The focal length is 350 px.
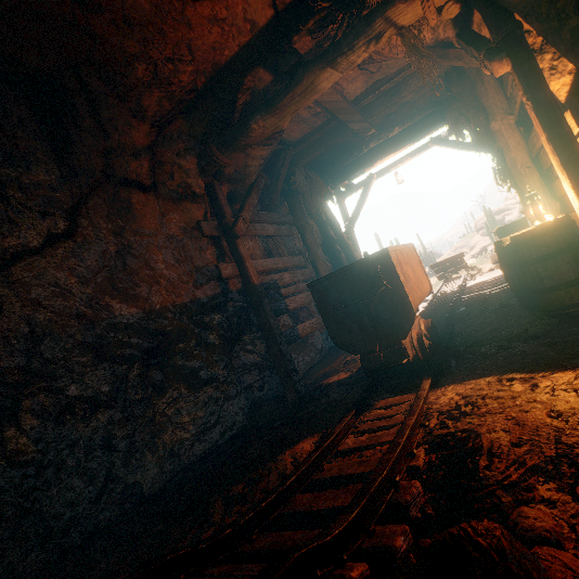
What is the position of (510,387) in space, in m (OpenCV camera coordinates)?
(1.61, 0.72, 2.46)

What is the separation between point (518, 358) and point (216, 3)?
451 cm

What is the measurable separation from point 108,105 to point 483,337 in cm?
539

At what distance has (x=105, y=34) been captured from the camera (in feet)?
11.3

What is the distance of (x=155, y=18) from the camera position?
3.44m

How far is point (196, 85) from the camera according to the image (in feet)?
15.0

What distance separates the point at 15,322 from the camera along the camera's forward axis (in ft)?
11.1

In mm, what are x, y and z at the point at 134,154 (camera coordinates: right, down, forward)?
(-1919, -1689, 4428)

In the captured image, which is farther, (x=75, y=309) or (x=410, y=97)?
(x=410, y=97)

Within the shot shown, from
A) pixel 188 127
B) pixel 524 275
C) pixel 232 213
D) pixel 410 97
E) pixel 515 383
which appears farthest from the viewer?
pixel 410 97

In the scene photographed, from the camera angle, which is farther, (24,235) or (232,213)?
(232,213)

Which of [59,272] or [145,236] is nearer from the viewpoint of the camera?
[59,272]

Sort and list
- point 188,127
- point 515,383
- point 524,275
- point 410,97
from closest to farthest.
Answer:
1. point 515,383
2. point 524,275
3. point 188,127
4. point 410,97

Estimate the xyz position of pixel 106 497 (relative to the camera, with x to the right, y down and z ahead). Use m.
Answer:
(-1.72, 1.98, 3.44)

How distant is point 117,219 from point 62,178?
0.71m

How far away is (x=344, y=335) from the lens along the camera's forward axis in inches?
151

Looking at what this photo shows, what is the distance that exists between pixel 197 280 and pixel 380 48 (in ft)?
14.4

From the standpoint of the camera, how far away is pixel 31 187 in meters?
3.87

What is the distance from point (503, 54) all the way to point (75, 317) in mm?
5165

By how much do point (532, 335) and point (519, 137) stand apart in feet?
11.7

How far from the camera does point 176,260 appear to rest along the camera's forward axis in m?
5.08

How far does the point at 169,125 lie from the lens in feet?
16.0

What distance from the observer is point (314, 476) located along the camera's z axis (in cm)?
249
